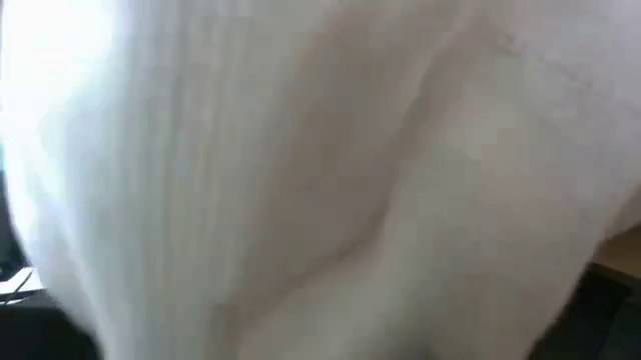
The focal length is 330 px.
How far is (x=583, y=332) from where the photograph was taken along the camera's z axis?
0.214ft

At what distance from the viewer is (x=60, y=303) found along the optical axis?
0.057m

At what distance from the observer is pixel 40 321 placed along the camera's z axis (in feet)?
0.148

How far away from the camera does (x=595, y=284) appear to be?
2.56 inches

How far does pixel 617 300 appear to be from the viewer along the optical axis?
60mm

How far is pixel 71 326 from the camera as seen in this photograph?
50mm
